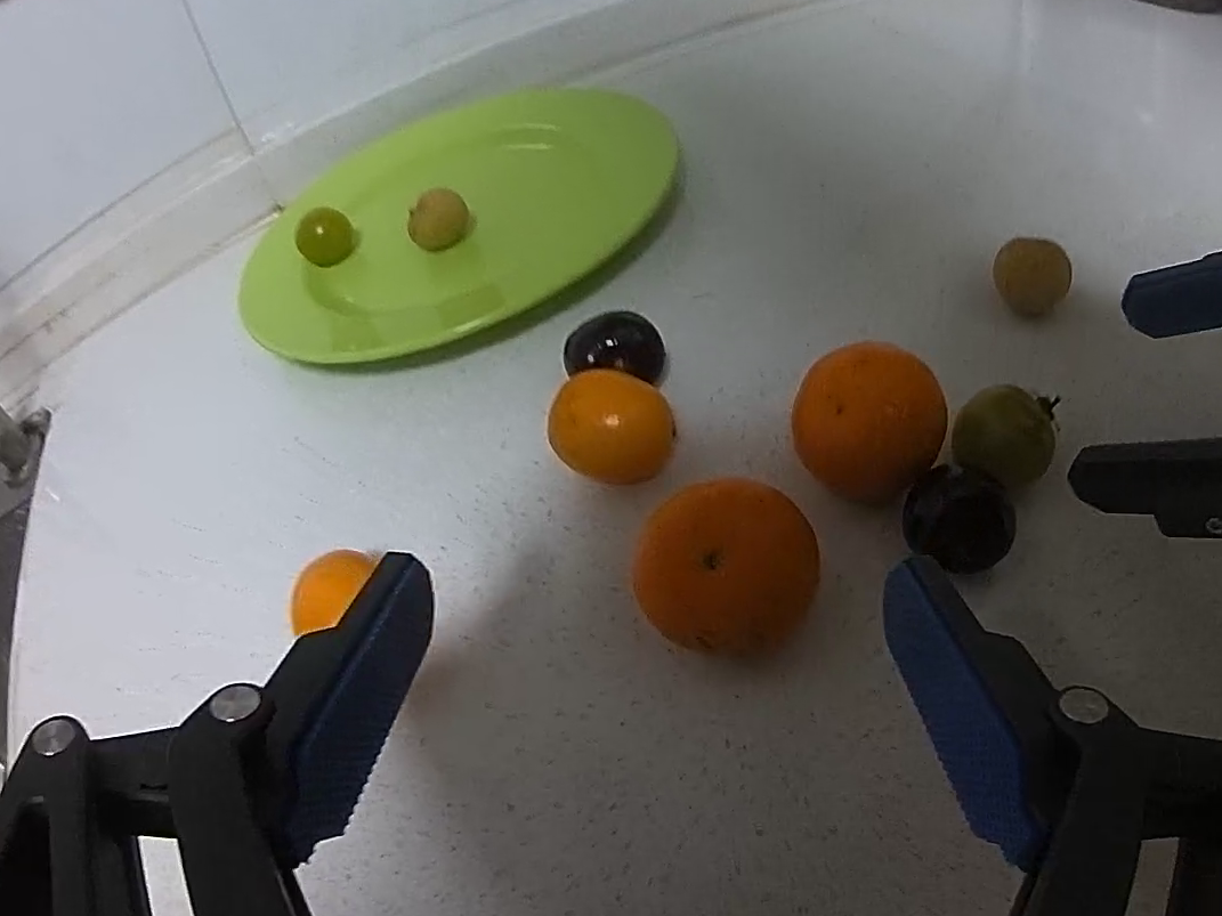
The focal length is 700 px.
closest to lens, the lime green plate or the small orange at pixel column 611, row 427	the small orange
the green grape-like fruit at pixel column 323, row 235 depth	30.4 cm
the large orange at pixel column 725, row 566 width estimate	4.1 cm
nearer of the white counter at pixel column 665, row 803 and the tan round fruit at pixel column 1033, row 275	the white counter
more distant: the dark plum or the pale yellowish fruit at pixel column 439, row 218	the pale yellowish fruit
